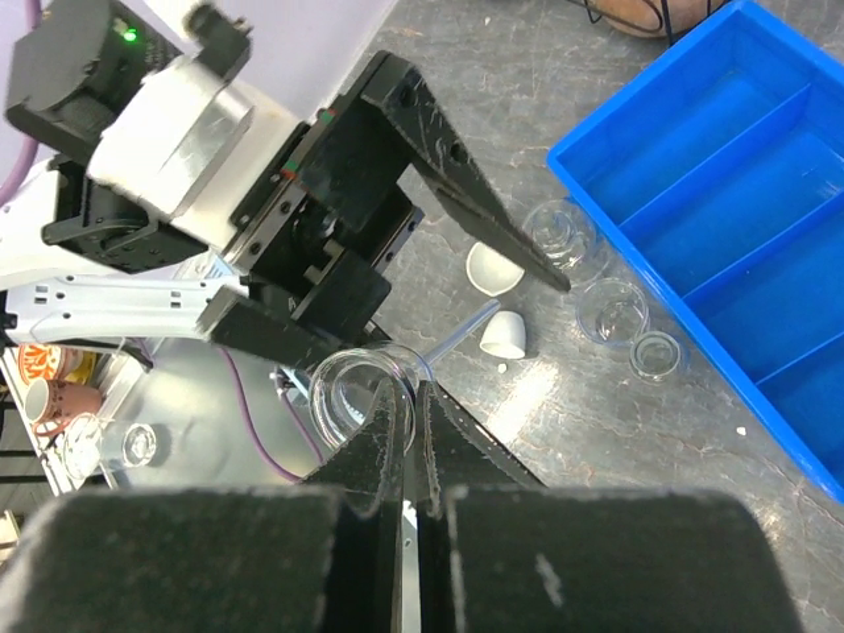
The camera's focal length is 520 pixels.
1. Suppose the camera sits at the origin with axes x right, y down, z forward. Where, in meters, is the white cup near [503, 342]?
(0.080, 0.023, 0.496)
